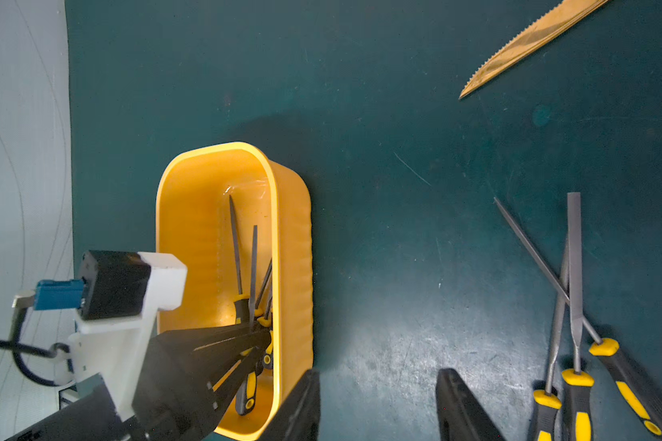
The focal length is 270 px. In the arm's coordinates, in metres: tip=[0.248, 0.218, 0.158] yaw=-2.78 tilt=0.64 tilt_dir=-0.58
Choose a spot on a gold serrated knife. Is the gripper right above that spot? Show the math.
Gold serrated knife: pixel (542, 29)
Spot straight below the gripper: (437, 308)
Gap right in the picture ≈ 0.081 m
Gap up in the picture ≈ 0.210 m
Picture right, in the arm's axes = (cos(yaw), sin(yaw)) = (cos(-2.78), sin(-2.78)) = (-0.935, -0.354)
Picture up, in the arm's axes = (-sin(yaw), cos(yaw)) = (0.354, -0.935)
Move = gap right × picture right + gap up × picture up = 0.081 × (-0.935, -0.354) + 0.210 × (0.354, -0.935) = (-0.001, -0.225) m
Target = tip + move = (0.248, 0.218) + (-0.001, -0.225) = (0.247, -0.007) m
Length of the move = √((-0.001)² + (-0.225)²) = 0.225 m
Lined up (within 0.02 m)? 0.225 ≥ 0.02, so no
